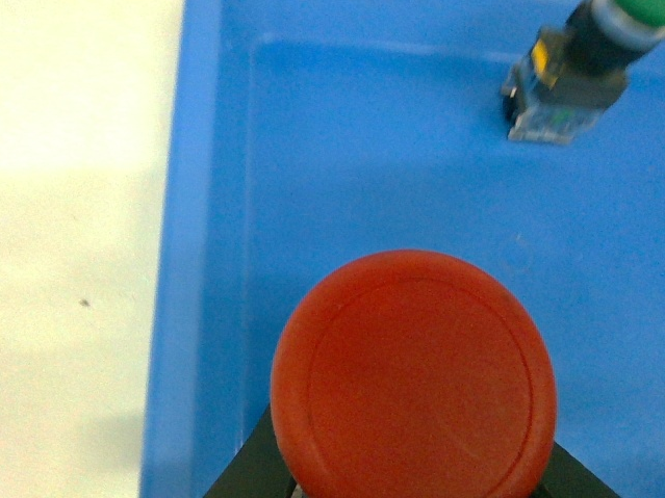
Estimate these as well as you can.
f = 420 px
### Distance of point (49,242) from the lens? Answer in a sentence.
From the look of it, point (49,242) is 6.0 in from the camera.

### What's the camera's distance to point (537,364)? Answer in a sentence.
The depth at point (537,364) is 2.4 in.

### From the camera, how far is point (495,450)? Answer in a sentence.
The distance from the camera to point (495,450) is 2.2 in.

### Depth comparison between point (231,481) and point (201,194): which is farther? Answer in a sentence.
Given point (231,481) and point (201,194), the farther one from the lens is point (201,194).

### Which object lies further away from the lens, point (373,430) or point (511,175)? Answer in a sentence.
Out of point (373,430) and point (511,175), the one further from the camera is point (511,175).

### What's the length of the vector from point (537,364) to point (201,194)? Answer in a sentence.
A string stretched from point (537,364) to point (201,194) would measure 4.1 in.

